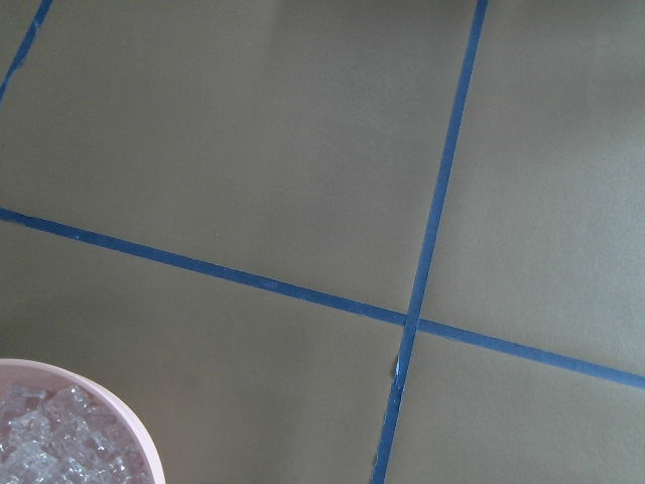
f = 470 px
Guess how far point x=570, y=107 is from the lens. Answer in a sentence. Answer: Seen from the camera, point x=570, y=107 lies at a depth of 0.437 metres.
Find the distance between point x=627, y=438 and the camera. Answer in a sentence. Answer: The distance from the camera to point x=627, y=438 comes out to 0.374 metres.
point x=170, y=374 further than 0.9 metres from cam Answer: no
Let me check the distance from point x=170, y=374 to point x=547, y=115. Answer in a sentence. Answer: A string stretched from point x=170, y=374 to point x=547, y=115 would measure 0.403 metres.
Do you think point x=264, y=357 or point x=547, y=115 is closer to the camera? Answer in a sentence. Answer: In the comparison between point x=264, y=357 and point x=547, y=115, the closer to the camera is point x=264, y=357.
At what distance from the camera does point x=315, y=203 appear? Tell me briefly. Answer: The distance between the lens and point x=315, y=203 is 0.406 metres.
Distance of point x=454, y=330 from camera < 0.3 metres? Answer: no
